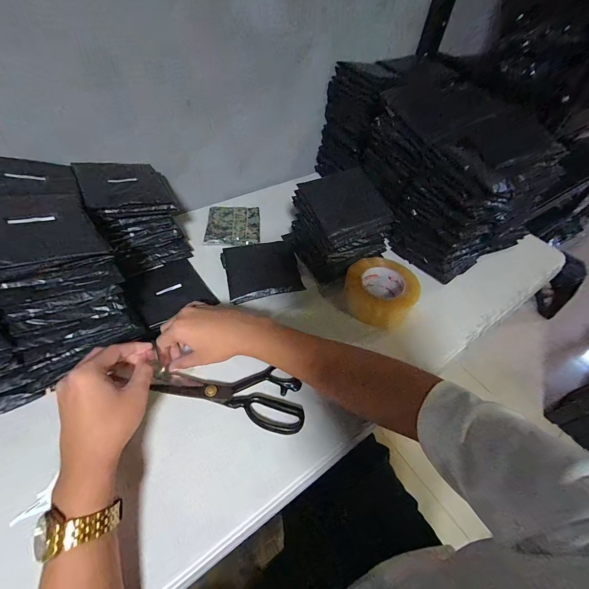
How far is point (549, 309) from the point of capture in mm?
1703

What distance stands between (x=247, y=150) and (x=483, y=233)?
566 millimetres

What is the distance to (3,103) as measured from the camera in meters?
0.443

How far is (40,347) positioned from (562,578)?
558 millimetres

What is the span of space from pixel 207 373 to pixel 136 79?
56.4 cm

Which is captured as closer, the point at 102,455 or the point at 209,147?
the point at 102,455

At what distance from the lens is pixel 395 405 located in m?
0.353

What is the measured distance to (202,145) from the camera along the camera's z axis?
0.639 meters

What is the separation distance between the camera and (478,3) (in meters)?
0.811

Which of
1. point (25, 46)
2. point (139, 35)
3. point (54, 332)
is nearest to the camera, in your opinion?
point (54, 332)

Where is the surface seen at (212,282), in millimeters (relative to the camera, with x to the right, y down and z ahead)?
(-158, -23, 563)

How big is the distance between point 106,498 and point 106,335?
216mm

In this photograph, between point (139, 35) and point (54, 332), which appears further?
point (139, 35)

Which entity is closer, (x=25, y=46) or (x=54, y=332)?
(x=54, y=332)

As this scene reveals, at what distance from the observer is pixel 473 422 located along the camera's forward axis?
11.74 inches

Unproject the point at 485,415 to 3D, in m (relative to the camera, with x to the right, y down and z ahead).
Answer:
(0.193, 0.122, 0.297)

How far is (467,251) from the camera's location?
598mm

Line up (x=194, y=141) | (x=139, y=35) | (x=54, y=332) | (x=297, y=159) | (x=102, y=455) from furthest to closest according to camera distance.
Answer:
(x=297, y=159), (x=194, y=141), (x=139, y=35), (x=54, y=332), (x=102, y=455)

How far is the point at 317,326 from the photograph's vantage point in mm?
535

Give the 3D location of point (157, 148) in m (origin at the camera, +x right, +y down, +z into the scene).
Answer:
(-0.280, -0.298, 0.602)

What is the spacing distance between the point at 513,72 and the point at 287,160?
22.19 inches

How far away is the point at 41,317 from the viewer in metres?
0.365

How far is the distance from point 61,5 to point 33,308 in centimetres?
45.9
